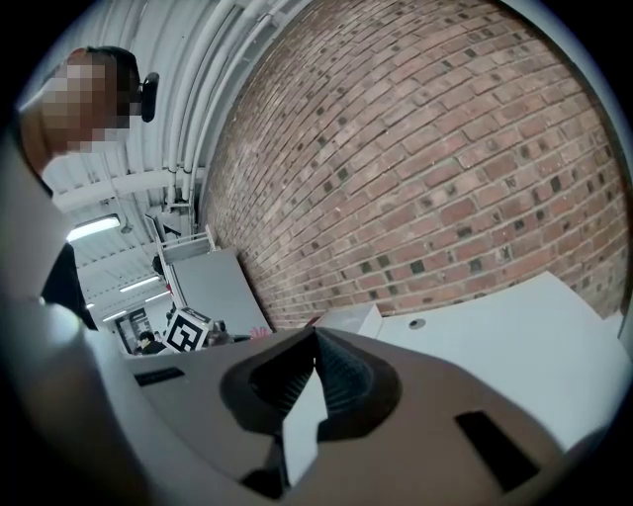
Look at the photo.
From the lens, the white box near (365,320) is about 0.457 m away.
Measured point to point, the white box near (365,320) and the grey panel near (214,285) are 1.048 m apart.
